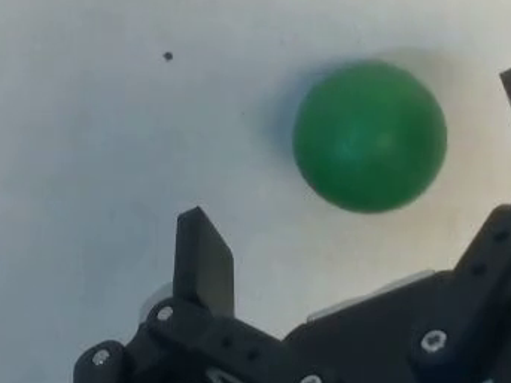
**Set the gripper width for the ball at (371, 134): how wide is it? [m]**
Approximately 0.043 meters.

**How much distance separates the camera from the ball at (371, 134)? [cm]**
Approximately 24.4 centimeters.

